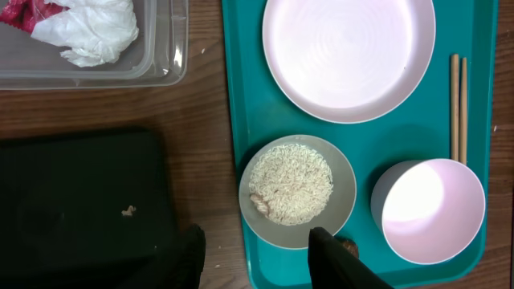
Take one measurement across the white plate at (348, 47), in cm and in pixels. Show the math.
Real size ≈ 17.6 cm
Edge pixels: (267, 61), (429, 61)
Size in the image = 429 - 267 = 162 px
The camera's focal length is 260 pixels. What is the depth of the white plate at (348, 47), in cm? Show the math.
Depth = focal length × real size / size in the image = 260 × 17.6 / 162 = 28.2 cm
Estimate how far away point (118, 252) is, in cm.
30.0
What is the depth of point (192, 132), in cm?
29.3
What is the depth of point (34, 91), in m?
0.272
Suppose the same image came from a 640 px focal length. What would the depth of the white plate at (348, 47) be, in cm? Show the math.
Depth = focal length × real size / size in the image = 640 × 17.6 / 162 = 69.5 cm
